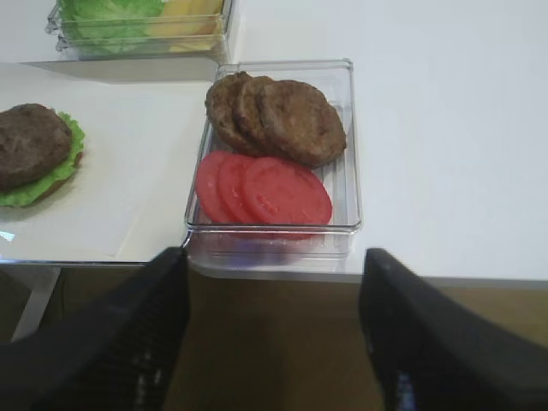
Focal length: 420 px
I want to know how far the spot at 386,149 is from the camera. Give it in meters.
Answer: 0.403 meters
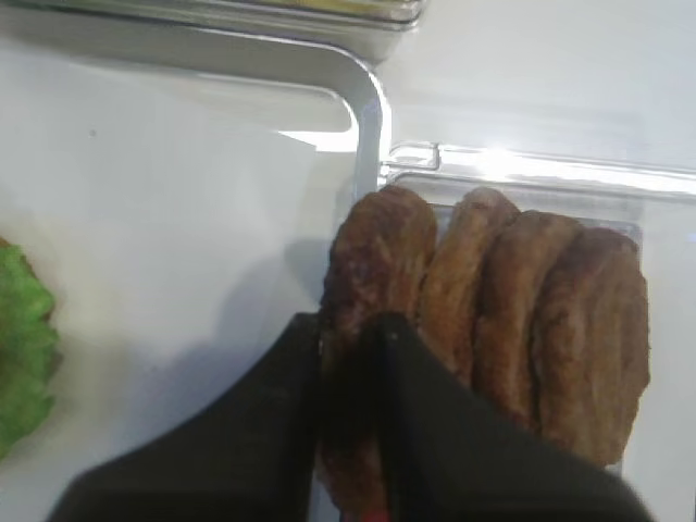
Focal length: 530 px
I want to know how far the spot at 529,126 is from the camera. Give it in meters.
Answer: 0.242 meters
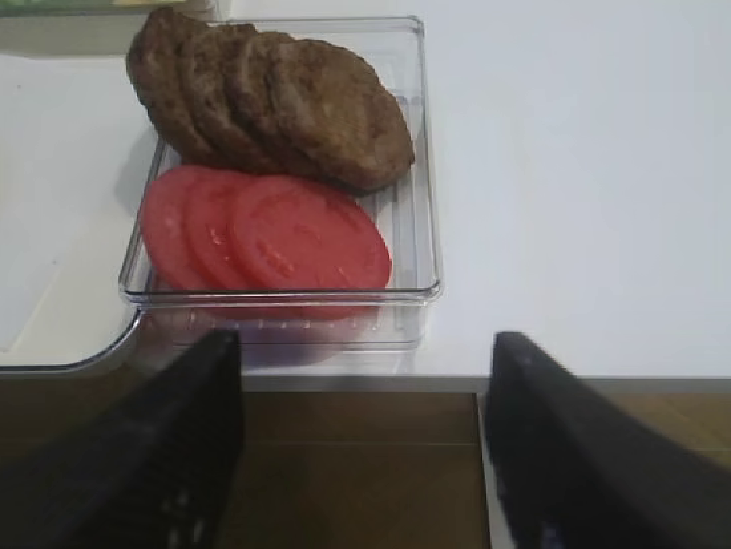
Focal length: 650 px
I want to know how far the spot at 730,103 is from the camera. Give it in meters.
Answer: 0.395 meters
